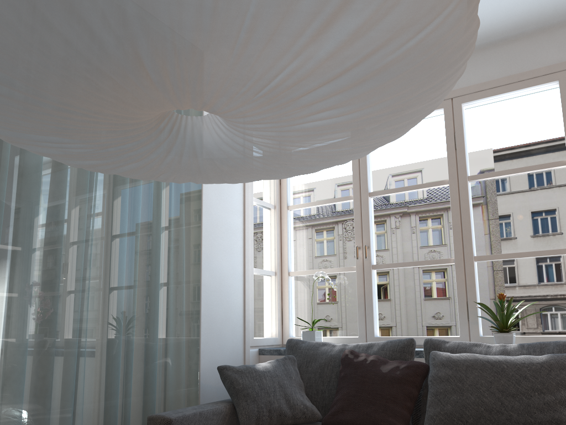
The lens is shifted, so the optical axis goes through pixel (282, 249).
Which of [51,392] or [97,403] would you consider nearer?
[51,392]

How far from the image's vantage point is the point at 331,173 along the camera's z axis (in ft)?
103

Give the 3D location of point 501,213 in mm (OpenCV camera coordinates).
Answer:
(24799, -4013, 55450)

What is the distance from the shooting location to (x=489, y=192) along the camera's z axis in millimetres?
55329

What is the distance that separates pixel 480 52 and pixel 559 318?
55412 millimetres

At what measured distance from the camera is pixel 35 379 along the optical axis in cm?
207

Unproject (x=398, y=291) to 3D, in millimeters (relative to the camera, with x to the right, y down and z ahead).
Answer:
(14356, 5276, 60600)

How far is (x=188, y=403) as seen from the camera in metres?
2.84

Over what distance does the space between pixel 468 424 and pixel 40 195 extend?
216 cm

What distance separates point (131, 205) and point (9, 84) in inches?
63.1

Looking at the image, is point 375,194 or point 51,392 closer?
point 51,392

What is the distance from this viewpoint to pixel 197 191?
3.09 metres

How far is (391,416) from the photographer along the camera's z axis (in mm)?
2350

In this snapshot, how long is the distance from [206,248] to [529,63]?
236 cm

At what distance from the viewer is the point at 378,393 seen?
245cm

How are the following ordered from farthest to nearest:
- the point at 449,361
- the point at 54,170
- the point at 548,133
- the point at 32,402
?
1. the point at 548,133
2. the point at 449,361
3. the point at 54,170
4. the point at 32,402

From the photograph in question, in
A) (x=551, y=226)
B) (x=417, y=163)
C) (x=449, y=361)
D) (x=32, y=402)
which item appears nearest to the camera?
(x=32, y=402)

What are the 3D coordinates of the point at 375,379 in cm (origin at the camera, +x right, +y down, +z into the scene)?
(47, 67, 251)

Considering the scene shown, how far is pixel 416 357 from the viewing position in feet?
9.53

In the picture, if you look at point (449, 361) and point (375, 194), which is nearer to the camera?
point (449, 361)

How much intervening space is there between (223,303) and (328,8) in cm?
251

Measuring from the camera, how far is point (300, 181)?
32.2 m

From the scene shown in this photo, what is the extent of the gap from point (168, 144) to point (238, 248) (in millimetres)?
2020
